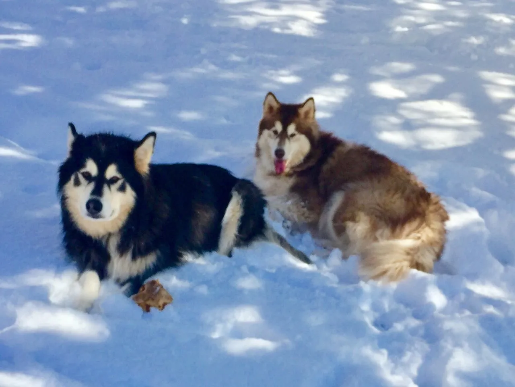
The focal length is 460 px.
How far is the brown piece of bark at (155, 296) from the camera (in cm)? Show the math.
Opposite edges: (141, 286), (163, 309)
Physical span ≈ 19.7 cm
Apparent span = √((163 − 141)² + (309 − 286)²) = 32 px
Depth = focal length × physical span ÷ apparent span = 460 × 19.7 ÷ 32 = 283.2 cm
